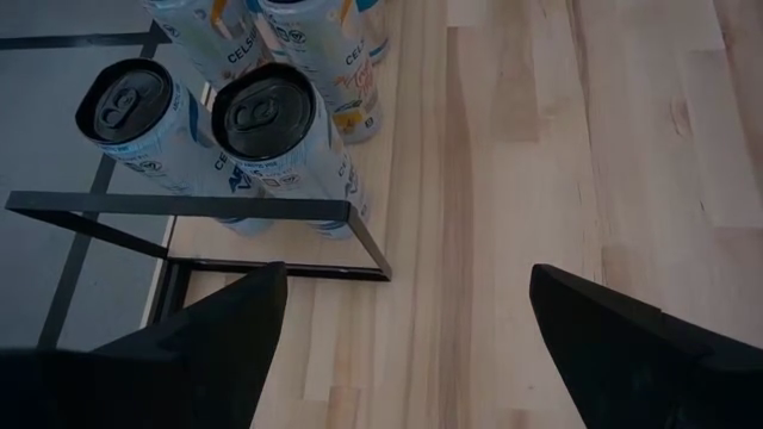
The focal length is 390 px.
gripper advance to level with the slim metal can at pixel (208, 25) = 17.8 cm
Up/down (gripper camera) from the tool axis to the slim metal can at pixel (208, 25) = Up
side offset from the gripper to the slim metal can at pixel (208, 25) = Left by 12.5 cm
